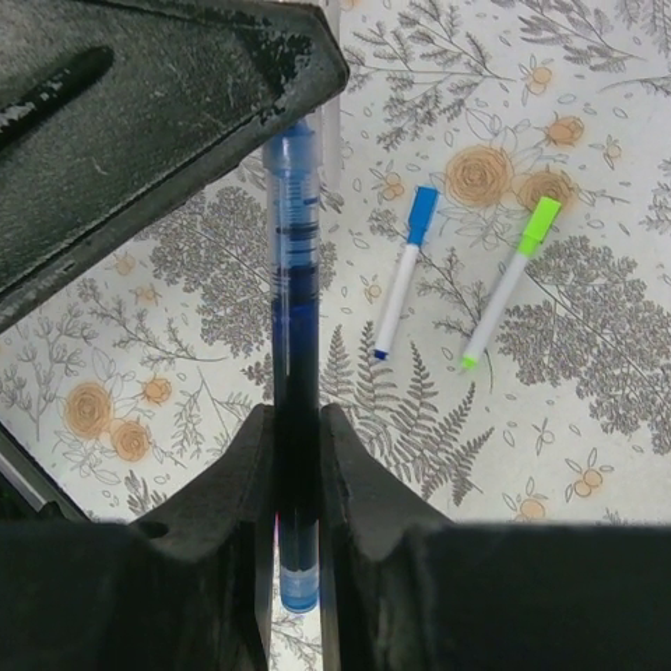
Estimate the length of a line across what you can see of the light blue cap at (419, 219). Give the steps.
Real size ≈ 3.4 cm
Opposite edges: (413, 243), (429, 188)
Size in the image = √((429 - 413)² + (243 - 188)²) = 57 px
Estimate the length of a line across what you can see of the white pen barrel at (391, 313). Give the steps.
Real size ≈ 7.0 cm
Opposite edges: (379, 356), (412, 245)
Size in the image = √((412 - 379)² + (356 - 245)²) = 116 px
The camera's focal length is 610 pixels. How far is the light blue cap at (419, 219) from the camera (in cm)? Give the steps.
Distance = focal length · real size / size in the image = 610 · 3.4 / 57 = 36.4 cm
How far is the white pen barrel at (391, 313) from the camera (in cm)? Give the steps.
Distance = focal length · real size / size in the image = 610 · 7.0 / 116 = 36.8 cm
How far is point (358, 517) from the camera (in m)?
0.078
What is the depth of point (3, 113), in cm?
8.8
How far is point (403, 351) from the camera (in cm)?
36.9
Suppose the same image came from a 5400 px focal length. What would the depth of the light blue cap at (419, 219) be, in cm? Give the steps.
Distance = focal length · real size / size in the image = 5400 · 3.4 / 57 = 322.1 cm
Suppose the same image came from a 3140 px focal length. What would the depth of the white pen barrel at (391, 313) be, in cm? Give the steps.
Distance = focal length · real size / size in the image = 3140 · 7.0 / 116 = 189.5 cm
